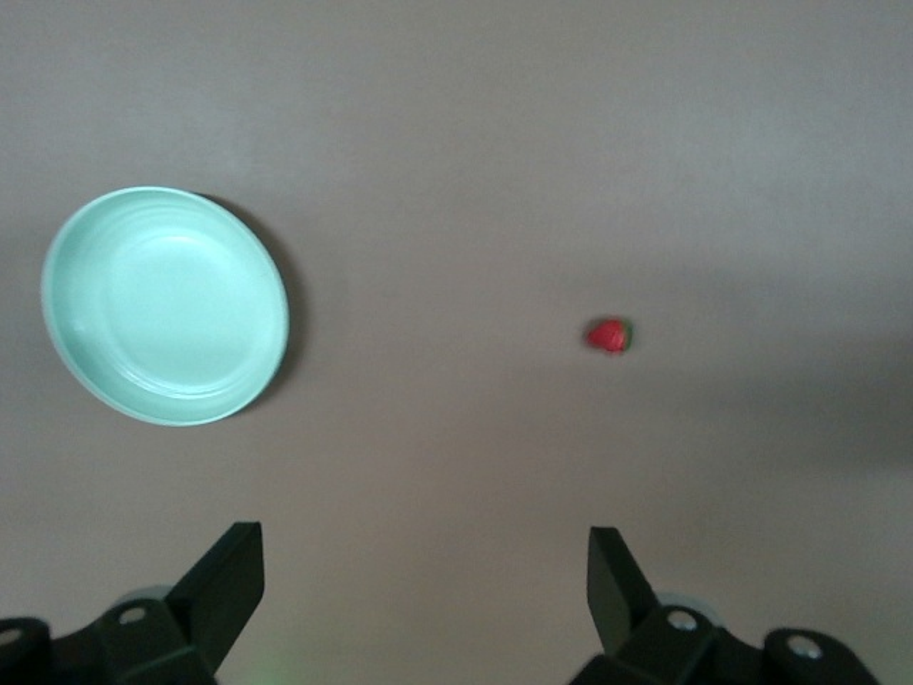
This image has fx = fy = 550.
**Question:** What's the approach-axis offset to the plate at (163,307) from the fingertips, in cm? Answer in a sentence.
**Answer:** The plate at (163,307) lies ahead of the gripper tips, along the gripper axis, by 31.0 cm.

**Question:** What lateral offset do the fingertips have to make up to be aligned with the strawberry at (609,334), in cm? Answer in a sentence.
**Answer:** Lining my fingers up with the strawberry at (609,334) takes a sideways move of 13.2 cm right.

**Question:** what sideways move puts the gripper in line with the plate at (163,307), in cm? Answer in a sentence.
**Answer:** The arm's lateral step to align the jaws with the plate at (163,307) is 24.4 cm left.

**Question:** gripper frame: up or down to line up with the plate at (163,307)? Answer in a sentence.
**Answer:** In the end effector's frame, the vertical direction toward the plate at (163,307) is up.

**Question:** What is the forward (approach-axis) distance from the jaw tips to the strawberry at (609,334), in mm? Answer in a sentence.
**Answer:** The fingertips would draw even with the strawberry at (609,334) after a forward move of 294 mm.

